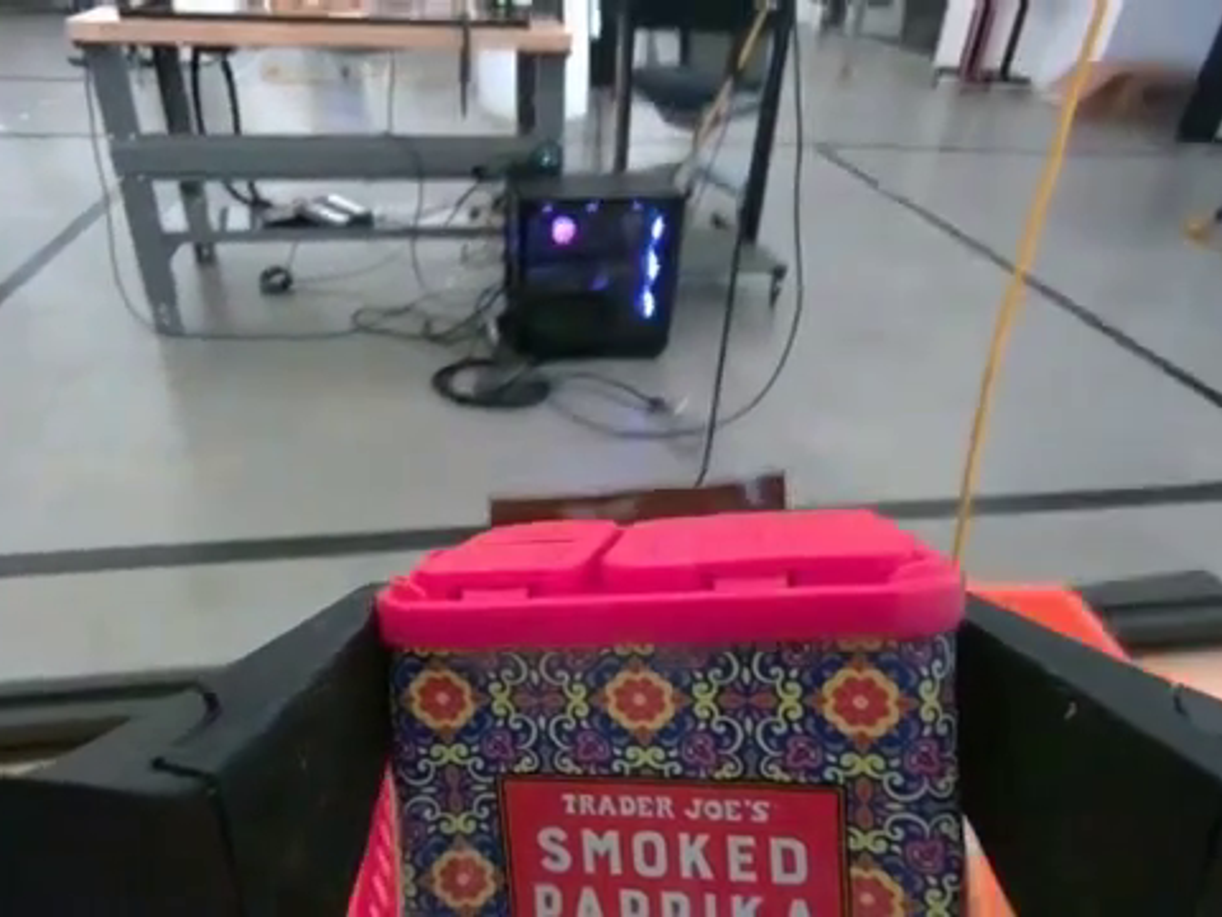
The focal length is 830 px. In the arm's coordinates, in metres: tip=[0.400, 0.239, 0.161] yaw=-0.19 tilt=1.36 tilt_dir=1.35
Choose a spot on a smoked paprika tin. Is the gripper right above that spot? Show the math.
Smoked paprika tin: at (678, 714)
Spot straight below the gripper: (656, 611)
Gap right in the image ≈ -0.001 m
Gap up in the image ≈ -0.025 m
Image right, in the arm's axes = (cos(yaw), sin(yaw)) = (cos(-0.19), sin(-0.19)) = (0.982, -0.189)
Image up, in the arm's axes = (-sin(yaw), cos(yaw)) = (0.189, 0.982)
Move = gap right * image right + gap up * image up = -0.001 * (0.982, -0.189) + (-0.025) * (0.189, 0.982) = (-0.006, -0.024) m
Target = tip + move = (0.400, 0.239) + (-0.006, -0.024) = (0.394, 0.215) m
Length of the move = sqrt((-0.006)^2 + (-0.024)^2) = 0.025 m
Lined up (within 0.02 m)? 0.025 >= 0.02, so no
